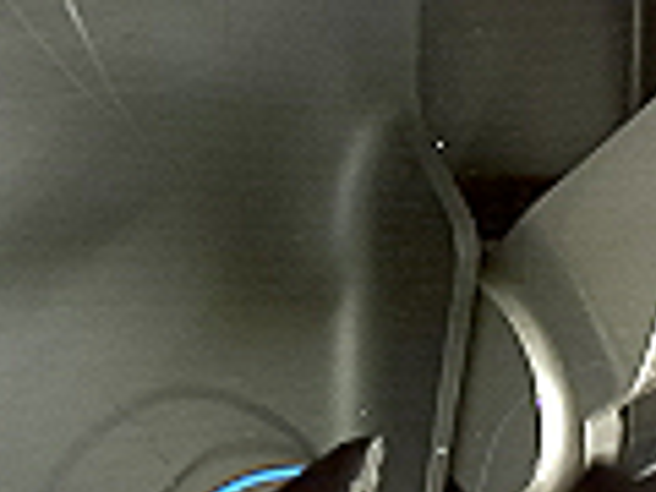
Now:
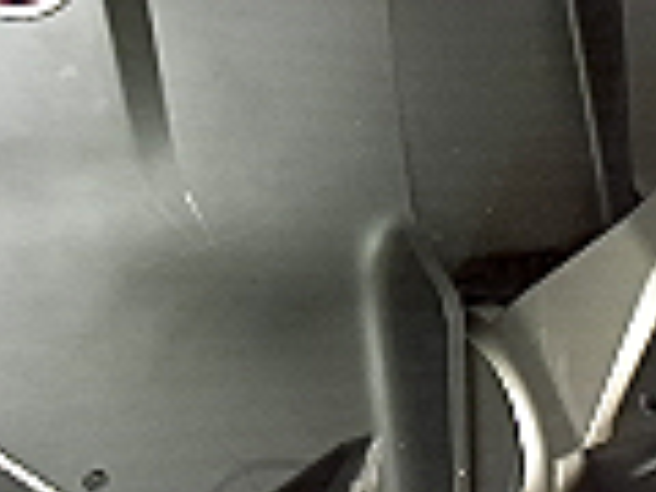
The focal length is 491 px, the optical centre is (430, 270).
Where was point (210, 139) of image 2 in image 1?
out of view
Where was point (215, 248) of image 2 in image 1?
[117, 101]
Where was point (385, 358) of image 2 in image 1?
[359, 296]
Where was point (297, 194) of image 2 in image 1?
[257, 39]
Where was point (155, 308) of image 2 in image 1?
[6, 183]
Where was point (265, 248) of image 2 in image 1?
[199, 115]
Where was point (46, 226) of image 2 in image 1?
out of view
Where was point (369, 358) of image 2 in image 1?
[337, 293]
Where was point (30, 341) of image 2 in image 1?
out of view
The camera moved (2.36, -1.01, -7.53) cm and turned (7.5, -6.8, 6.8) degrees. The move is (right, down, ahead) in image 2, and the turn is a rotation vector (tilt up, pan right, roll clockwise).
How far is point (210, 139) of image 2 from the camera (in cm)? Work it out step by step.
Same point in image 1: out of view, so can't triangulate
Depth ~ 23.9 cm
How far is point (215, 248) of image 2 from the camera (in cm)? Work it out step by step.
Same point in image 1: (117, 101)
Lens distortion: small
Without the rotation = (117, 101) rotated by (-7.5, 6.8, -6.8) degrees = (189, 209)
Disparity in y = 209 - 248 = -39 px
Pixels from centre = 209 - 270 = -61 px
Depth = (focal length * move down - pixels from centre * move ahead) / disparity = (491 * (-1.01) - (-61) * (-7.53)) / (-39) = (-495.91 - 459.33) / (-39) = -955.24 / (-39) = 24.5 cm
